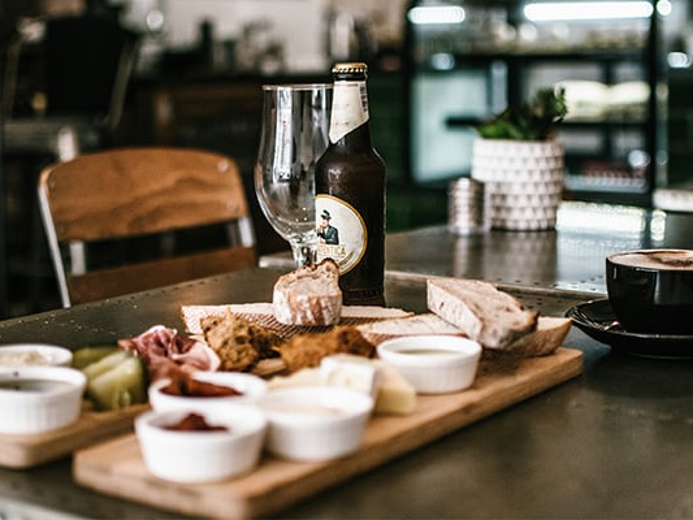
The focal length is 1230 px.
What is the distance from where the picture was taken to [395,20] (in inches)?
319

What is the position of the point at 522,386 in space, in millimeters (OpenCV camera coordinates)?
(164, 118, 1154)

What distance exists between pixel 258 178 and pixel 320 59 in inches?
229

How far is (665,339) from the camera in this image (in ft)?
4.26

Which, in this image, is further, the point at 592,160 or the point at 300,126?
the point at 592,160

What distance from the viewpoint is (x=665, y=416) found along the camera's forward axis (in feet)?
3.67

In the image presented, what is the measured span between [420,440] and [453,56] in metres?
4.22

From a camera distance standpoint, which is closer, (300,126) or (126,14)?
(300,126)

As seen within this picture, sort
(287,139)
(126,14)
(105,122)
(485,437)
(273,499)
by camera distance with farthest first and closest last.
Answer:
(126,14)
(105,122)
(287,139)
(485,437)
(273,499)

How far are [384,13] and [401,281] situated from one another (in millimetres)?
6423

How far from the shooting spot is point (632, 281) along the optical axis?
133 centimetres

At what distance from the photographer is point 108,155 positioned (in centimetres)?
221

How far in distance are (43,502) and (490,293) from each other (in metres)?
0.58

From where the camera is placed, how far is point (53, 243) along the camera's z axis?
6.77ft

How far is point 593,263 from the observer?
1972mm

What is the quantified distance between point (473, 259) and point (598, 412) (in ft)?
2.99

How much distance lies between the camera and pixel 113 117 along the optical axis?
519cm

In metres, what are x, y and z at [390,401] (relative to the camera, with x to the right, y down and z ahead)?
(0.04, 0.12, 1.02)

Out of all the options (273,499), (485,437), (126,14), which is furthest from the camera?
(126,14)

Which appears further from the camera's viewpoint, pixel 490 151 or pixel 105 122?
pixel 105 122

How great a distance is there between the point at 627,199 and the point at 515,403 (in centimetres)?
305

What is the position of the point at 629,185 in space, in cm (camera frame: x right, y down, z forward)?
(113, -30, 493)

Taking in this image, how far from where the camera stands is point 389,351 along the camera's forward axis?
3.63 feet
